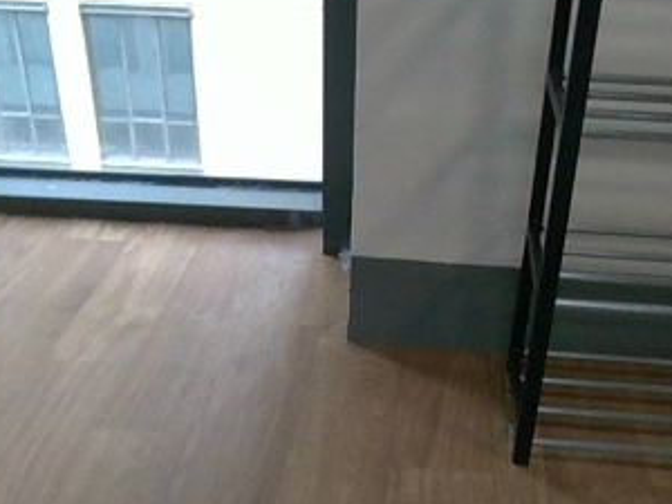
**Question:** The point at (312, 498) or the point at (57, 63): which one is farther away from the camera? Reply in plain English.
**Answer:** The point at (57, 63) is further.

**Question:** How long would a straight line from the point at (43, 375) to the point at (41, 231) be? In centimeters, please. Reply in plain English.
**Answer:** It comes to 41.3cm.

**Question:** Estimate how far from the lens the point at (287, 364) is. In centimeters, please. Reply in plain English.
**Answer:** Roughly 103.8cm from the viewpoint.

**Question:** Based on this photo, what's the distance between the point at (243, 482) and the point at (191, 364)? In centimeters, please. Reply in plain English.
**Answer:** 23.3cm or so.

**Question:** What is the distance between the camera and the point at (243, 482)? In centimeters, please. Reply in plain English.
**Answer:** It's about 84.5cm away.

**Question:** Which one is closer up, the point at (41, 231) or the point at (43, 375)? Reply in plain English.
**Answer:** The point at (43, 375), by the look of it.

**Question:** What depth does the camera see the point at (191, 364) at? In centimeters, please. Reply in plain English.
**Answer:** It's about 104.5cm away.

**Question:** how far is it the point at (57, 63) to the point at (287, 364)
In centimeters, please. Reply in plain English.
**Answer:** roughly 92.2cm

